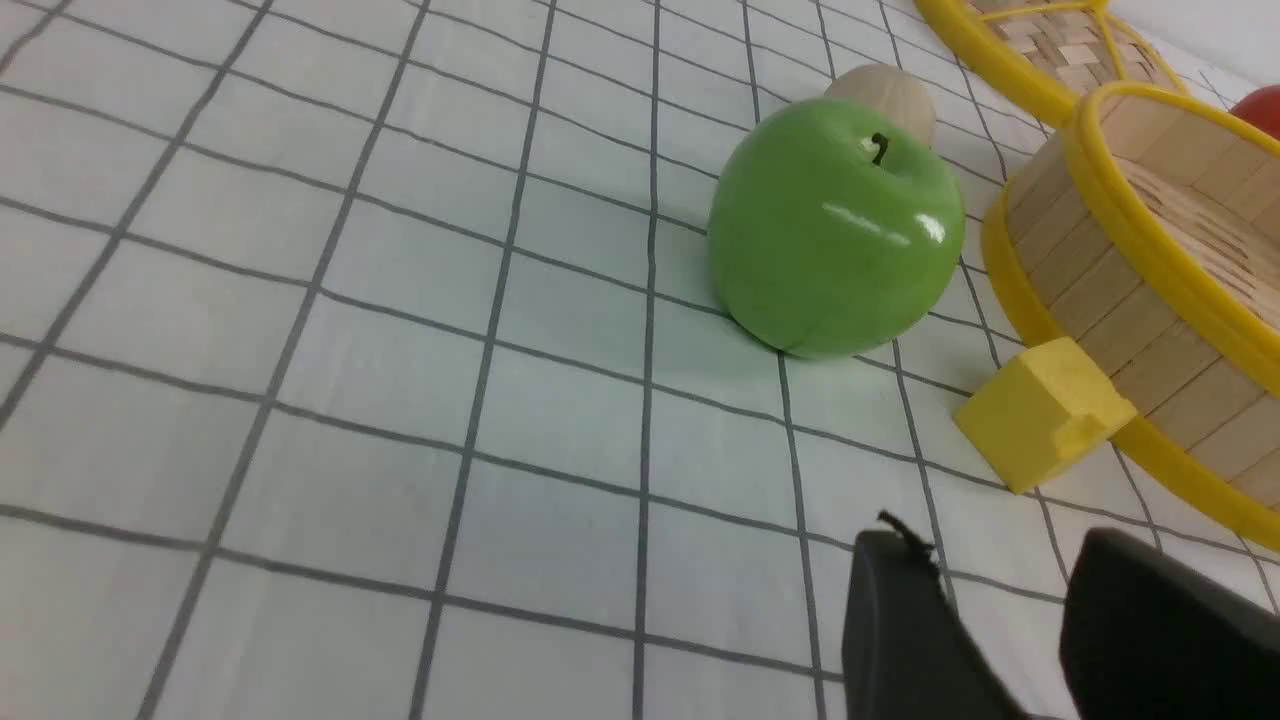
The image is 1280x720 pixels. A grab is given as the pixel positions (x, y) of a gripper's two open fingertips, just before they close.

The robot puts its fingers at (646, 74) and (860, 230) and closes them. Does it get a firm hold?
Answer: No

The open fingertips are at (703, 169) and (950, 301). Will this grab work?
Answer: Yes

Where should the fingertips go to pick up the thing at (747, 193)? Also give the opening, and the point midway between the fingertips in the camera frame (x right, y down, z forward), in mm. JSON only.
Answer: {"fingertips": [[711, 155], [946, 314]], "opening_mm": 90, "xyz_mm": [58, -44, 288]}

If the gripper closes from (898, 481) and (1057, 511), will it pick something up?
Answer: No

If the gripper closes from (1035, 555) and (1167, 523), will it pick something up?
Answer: No

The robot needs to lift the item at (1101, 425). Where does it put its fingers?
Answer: [[959, 433], [1102, 466]]

